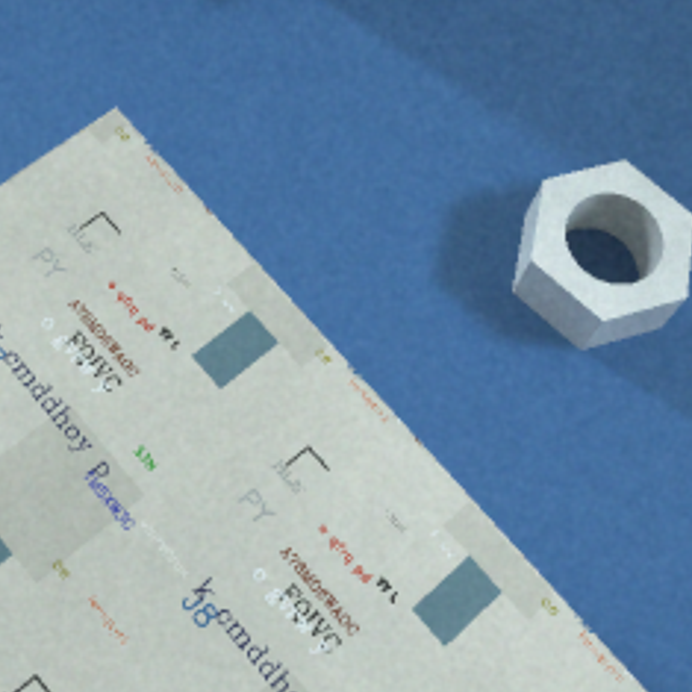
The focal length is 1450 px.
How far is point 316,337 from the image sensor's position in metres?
0.251

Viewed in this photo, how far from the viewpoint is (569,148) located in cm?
38.3

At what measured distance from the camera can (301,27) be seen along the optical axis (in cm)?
38.6

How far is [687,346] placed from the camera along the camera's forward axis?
367mm

